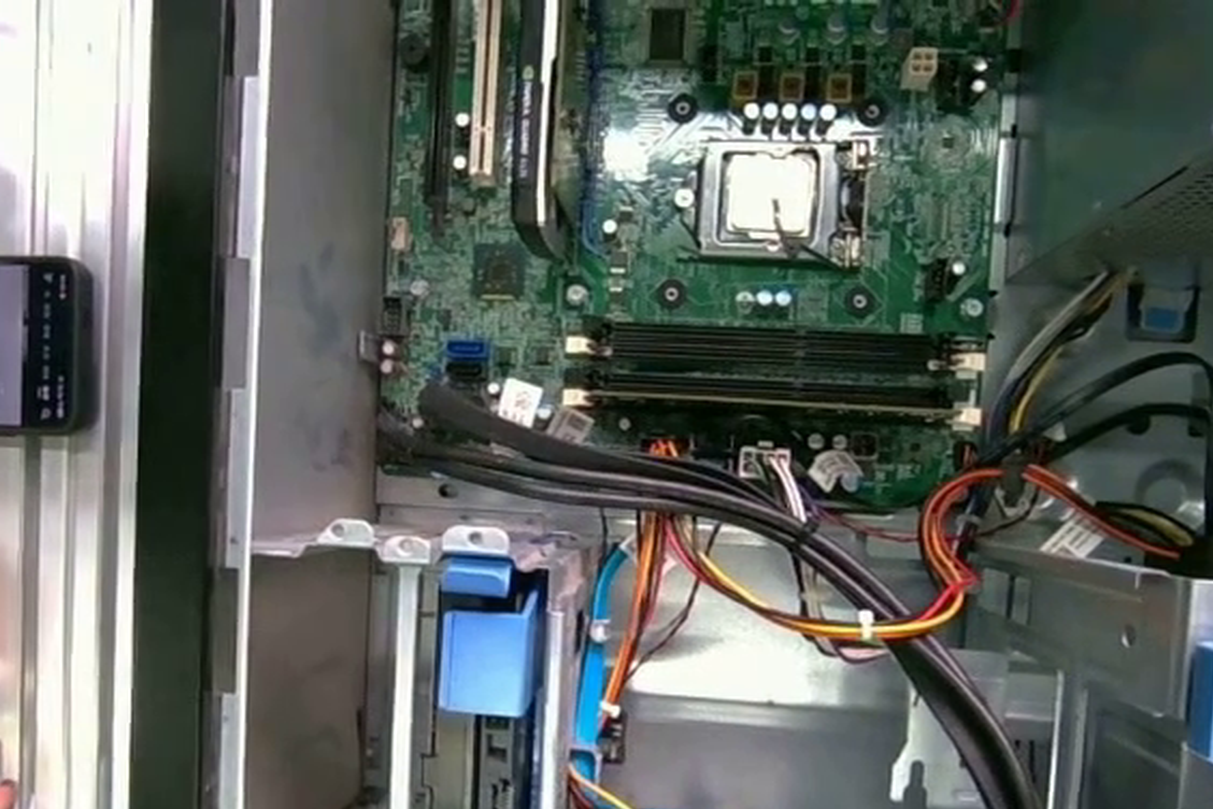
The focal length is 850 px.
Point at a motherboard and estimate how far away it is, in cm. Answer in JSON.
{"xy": [693, 224], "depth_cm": 34.2}
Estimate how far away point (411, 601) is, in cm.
22.0
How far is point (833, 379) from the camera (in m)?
0.336
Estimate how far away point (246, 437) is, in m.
0.210
